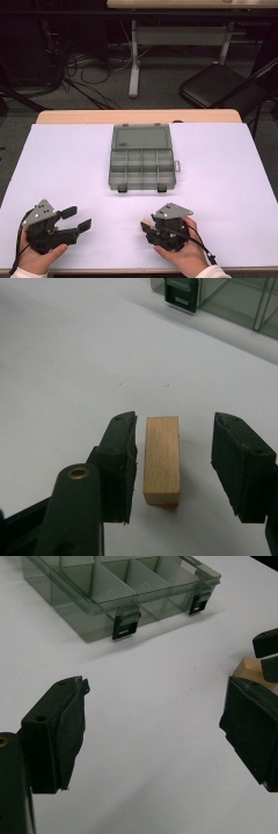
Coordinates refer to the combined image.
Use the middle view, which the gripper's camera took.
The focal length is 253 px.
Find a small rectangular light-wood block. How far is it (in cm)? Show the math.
Pixel: (162, 458)
Edge pixels: (145, 462), (180, 462)
Size in pixels = 180 - 145 = 35 px
Actual size ≈ 1.3 cm
Distance from the camera = focal length × actual size / size in pixels = 253 × 1.3 / 35 = 9.4 cm
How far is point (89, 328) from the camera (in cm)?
19.5
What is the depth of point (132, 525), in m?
0.117
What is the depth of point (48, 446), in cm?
14.2
